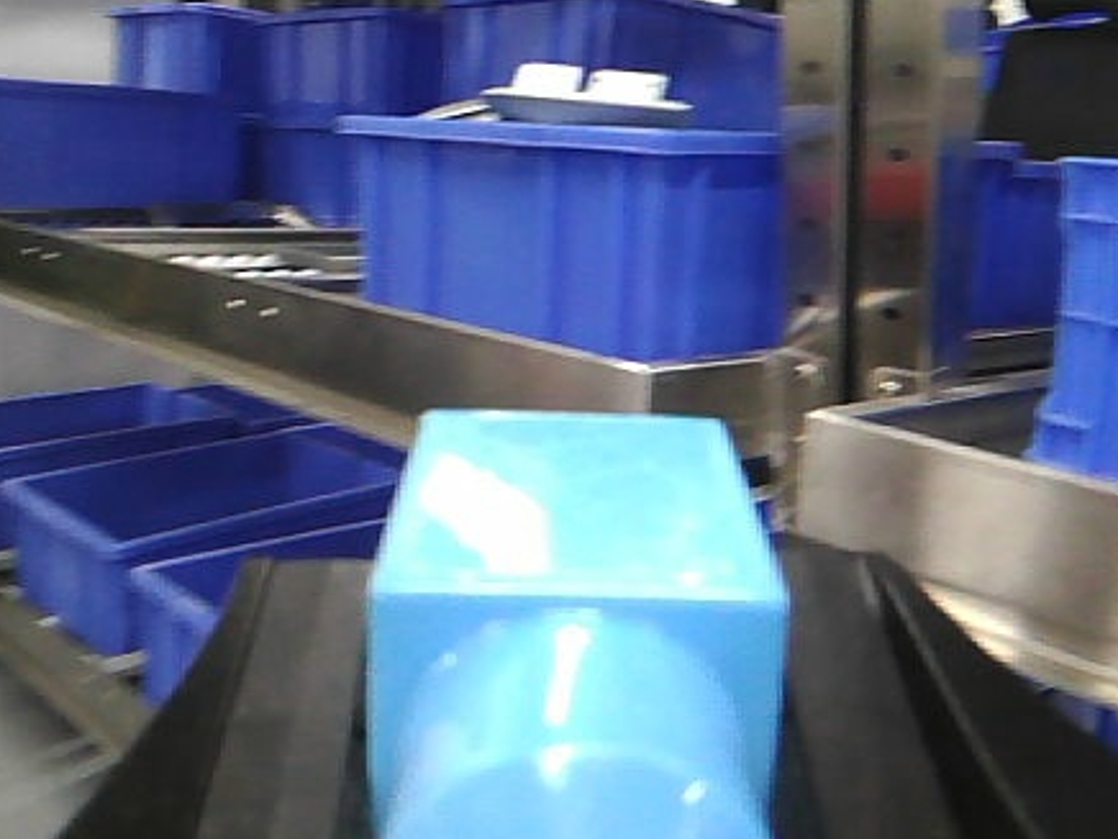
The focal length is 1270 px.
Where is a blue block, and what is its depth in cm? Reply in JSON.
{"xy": [580, 604], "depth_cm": 9.2}
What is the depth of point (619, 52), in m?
1.45
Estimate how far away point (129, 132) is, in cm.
181.2
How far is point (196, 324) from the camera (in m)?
1.22
